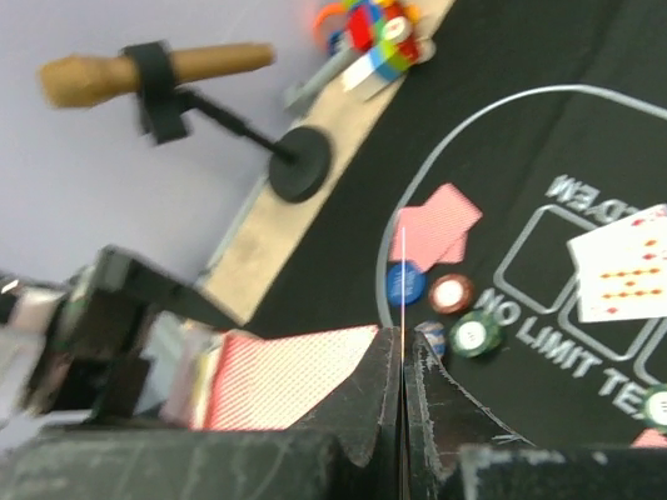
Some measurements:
[request] Tell me the distance between the camera and pixel x=298, y=326. (Unit: cm) Leave out the unit.
[reply] 67.7
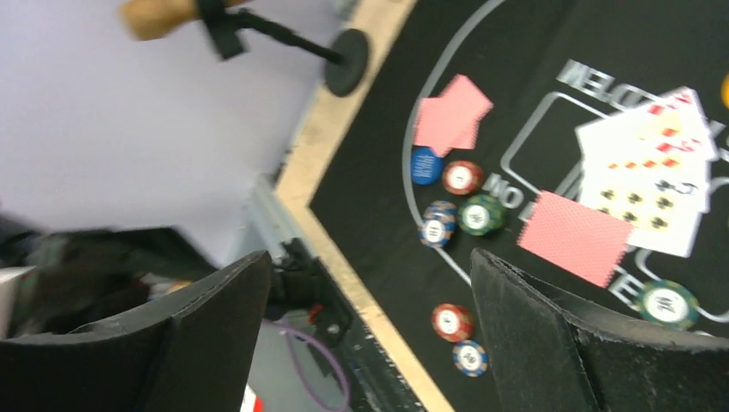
[request] Tell me the distance between the camera and pixel x=462, y=58. (Unit: cm) Leave out the unit.
[reply] 46.3
